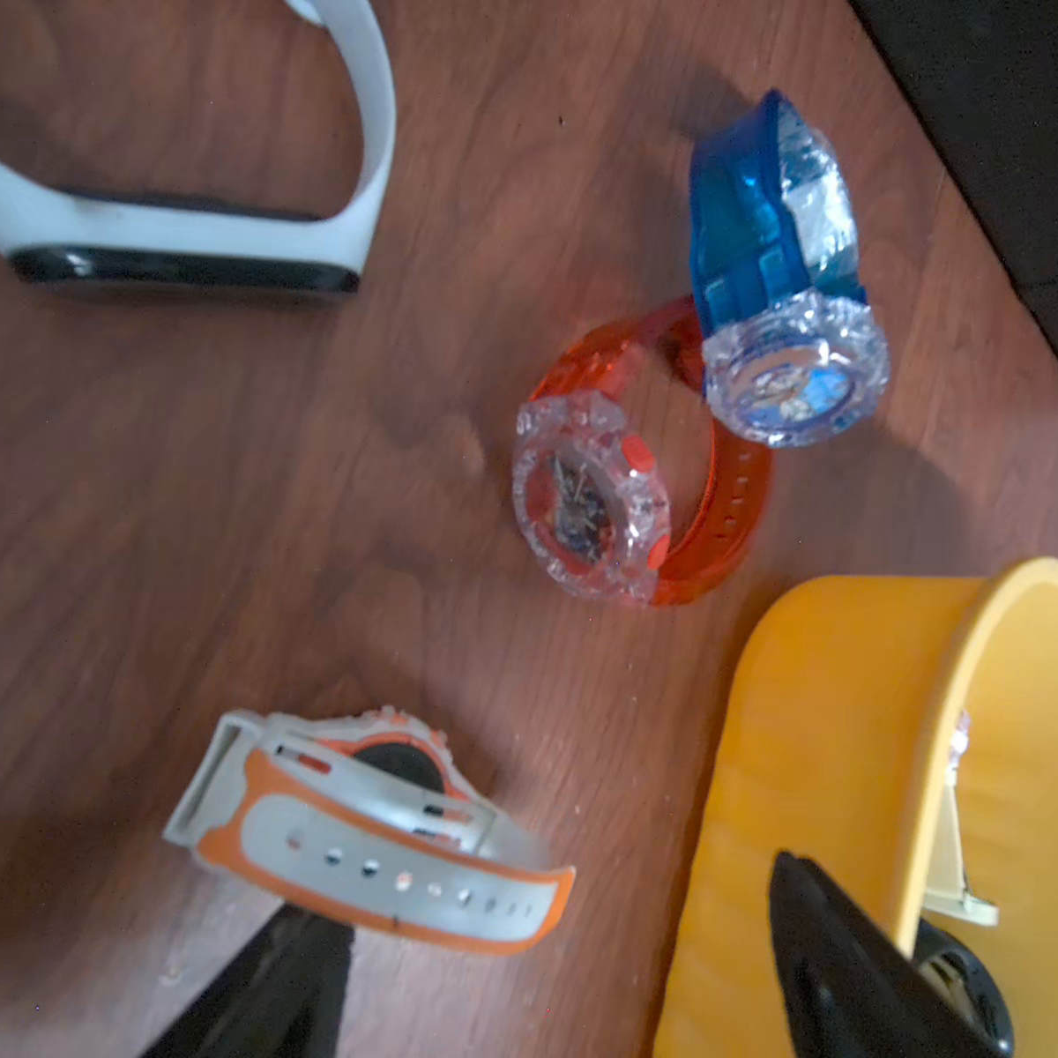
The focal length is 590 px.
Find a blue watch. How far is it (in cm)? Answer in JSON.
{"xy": [796, 343], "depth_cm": 11.1}
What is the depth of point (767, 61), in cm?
16.7
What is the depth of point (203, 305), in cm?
9.8
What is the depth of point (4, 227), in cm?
7.2
